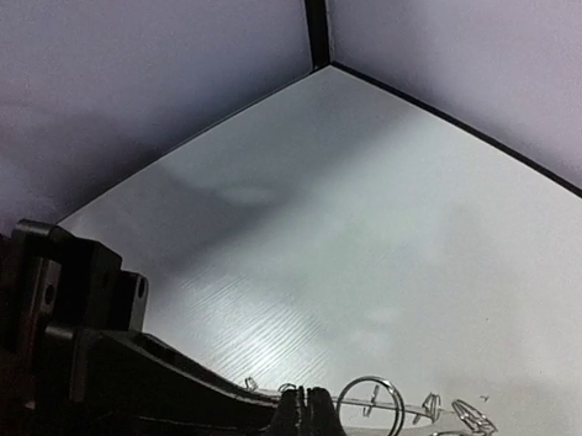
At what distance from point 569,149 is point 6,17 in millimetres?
820

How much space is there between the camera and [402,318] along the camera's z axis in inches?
17.25

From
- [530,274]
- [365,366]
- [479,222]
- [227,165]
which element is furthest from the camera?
[227,165]

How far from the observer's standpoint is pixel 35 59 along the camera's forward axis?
50.8 cm

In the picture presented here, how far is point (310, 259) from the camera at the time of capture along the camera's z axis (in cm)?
50.8

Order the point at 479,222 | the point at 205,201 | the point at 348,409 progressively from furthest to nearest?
the point at 205,201 → the point at 479,222 → the point at 348,409

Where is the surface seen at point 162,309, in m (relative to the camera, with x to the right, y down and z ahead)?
(-0.155, 0.111, 0.487)

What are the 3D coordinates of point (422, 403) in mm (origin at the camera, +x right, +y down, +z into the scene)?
(126, 183, 374)

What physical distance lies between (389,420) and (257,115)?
1.760 ft

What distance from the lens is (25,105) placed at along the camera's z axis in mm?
535

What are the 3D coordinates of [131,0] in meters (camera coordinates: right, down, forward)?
(-0.247, -0.327, 0.554)

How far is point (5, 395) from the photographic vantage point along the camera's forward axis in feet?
0.281

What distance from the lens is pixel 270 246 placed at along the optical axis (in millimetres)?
528

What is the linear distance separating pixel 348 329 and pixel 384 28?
0.520 meters

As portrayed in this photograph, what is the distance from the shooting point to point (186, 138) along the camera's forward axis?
768 millimetres

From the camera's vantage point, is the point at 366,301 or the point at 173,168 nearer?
the point at 366,301

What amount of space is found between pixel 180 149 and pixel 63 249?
59.6 cm

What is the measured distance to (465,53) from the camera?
0.574m

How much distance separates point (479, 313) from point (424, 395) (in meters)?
0.112

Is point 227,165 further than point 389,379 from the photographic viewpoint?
Yes

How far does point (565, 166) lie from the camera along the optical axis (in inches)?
21.06

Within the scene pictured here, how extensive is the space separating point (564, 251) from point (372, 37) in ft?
1.631
